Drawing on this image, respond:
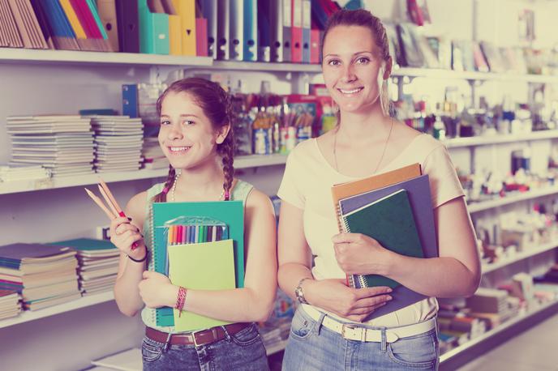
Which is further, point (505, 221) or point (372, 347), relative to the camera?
point (505, 221)

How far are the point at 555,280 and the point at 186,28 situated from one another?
4609 millimetres

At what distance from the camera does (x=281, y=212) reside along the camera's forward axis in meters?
1.74

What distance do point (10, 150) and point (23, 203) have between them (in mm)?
210

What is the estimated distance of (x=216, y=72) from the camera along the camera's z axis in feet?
11.7

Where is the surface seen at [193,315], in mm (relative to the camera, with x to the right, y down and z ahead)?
(-193, 294, 1676)

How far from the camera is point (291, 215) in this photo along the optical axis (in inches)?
67.4

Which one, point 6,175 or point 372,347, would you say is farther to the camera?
point 6,175

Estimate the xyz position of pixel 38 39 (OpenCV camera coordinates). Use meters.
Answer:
(-0.77, -0.47, 2.37)

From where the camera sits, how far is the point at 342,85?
1585 millimetres

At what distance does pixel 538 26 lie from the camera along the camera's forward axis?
21.2ft

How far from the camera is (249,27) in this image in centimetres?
328

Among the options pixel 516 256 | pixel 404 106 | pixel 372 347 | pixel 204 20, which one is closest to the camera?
pixel 372 347

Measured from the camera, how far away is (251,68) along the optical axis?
3322mm

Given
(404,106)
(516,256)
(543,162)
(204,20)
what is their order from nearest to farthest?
1. (204,20)
2. (404,106)
3. (516,256)
4. (543,162)

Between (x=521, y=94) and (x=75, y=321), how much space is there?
15.1ft

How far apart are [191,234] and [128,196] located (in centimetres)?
158

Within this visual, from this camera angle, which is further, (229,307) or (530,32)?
(530,32)

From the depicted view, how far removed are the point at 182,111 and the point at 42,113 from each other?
124 centimetres

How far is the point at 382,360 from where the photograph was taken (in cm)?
156

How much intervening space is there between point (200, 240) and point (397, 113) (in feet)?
9.34

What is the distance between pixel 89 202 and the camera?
3006 mm

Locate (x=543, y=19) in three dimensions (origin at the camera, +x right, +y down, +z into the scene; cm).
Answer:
(234, -146, 655)
